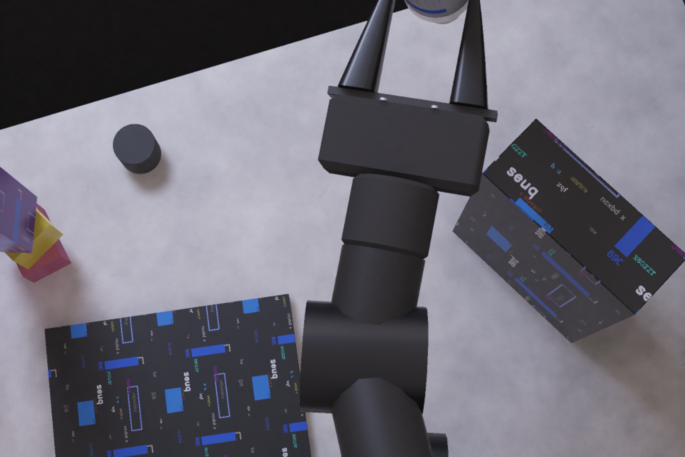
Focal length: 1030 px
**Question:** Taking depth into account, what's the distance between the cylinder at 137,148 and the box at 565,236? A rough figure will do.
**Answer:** 16 in

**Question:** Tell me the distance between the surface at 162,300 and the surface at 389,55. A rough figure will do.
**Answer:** 13 in

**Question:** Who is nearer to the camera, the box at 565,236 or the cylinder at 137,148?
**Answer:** The box

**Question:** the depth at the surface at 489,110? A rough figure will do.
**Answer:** 26 in

